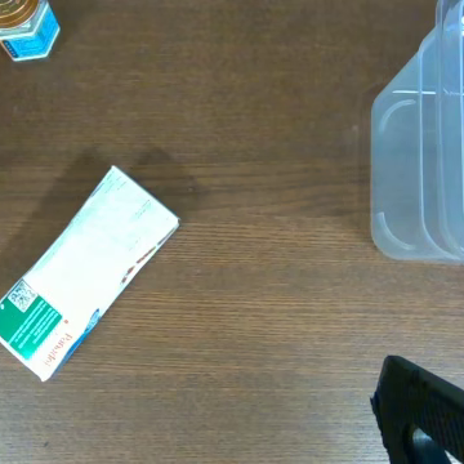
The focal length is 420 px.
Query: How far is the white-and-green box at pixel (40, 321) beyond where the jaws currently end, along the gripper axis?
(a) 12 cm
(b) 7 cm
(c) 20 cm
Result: (a)
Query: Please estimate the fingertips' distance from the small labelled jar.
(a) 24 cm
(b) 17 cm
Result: (a)
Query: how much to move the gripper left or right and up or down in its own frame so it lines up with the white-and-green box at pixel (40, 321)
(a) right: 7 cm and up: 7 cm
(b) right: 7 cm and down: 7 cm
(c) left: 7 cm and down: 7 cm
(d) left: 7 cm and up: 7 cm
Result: (c)
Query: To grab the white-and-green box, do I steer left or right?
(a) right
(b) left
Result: (b)
